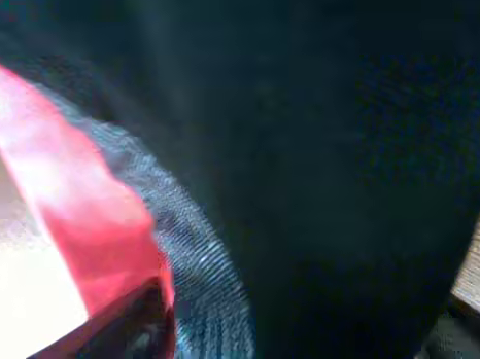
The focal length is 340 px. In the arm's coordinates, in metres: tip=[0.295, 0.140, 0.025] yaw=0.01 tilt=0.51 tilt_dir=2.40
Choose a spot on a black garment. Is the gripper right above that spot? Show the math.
Black garment: pixel (315, 100)
Going straight down, the gripper lands at: (323, 252)
Gap right in the picture ≈ 0.004 m
Gap up in the picture ≈ 0.055 m
Picture right, in the arm's axes = (cos(yaw), sin(yaw)) = (cos(0.01), sin(0.01)) = (1.000, 0.010)
Picture up, in the arm's axes = (-sin(yaw), cos(yaw)) = (-0.010, 1.000)
Move = gap right · picture right + gap up · picture up = 0.004 · (1.000, 0.010) + 0.055 · (-0.010, 1.000) = (0.003, 0.055) m
Target = tip + move = (0.295, 0.140) + (0.003, 0.055) = (0.298, 0.195) m
Distance to move = √(0.003² + 0.055²) = 0.055 m
Lined up (within 0.02 m)? 0.055 ≥ 0.02, so no
